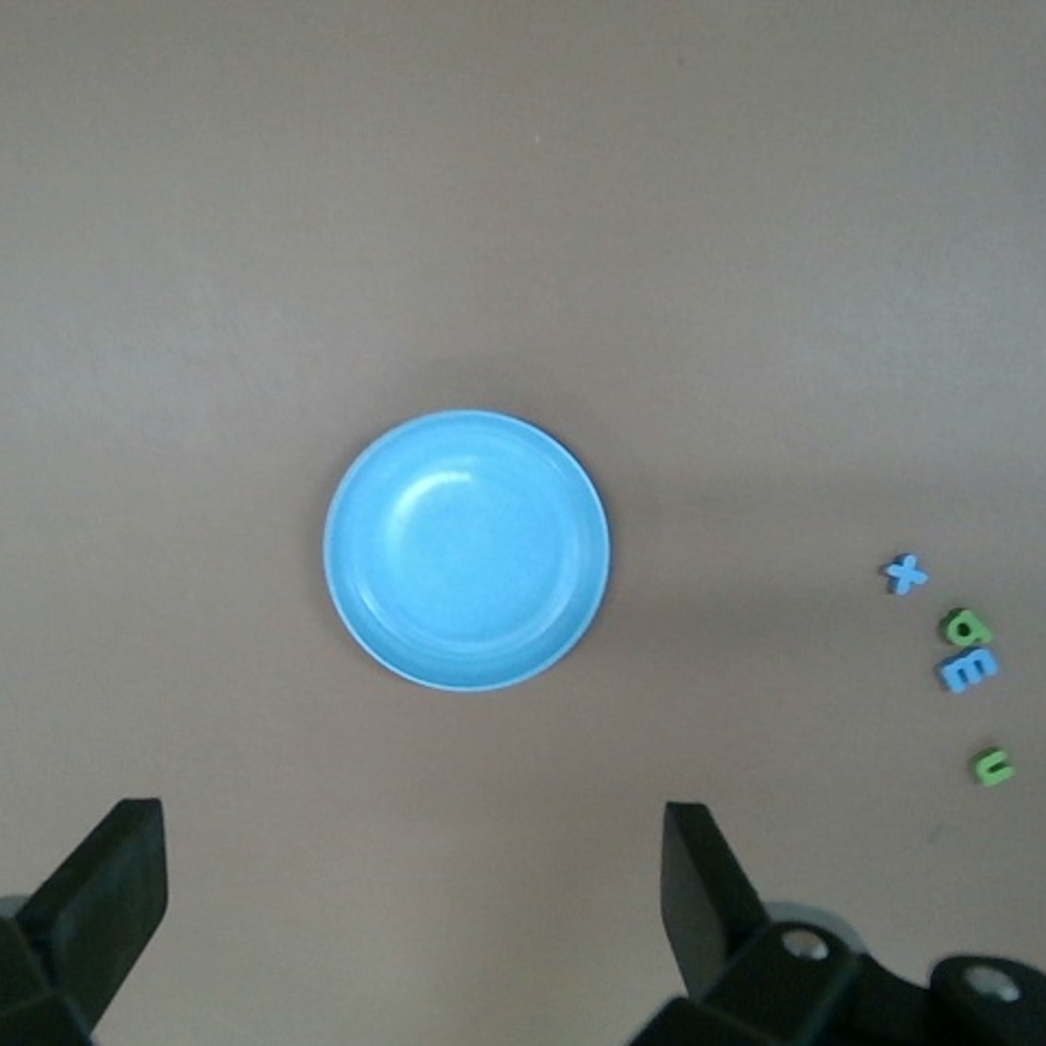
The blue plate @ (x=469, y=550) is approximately 202 millimeters in width.
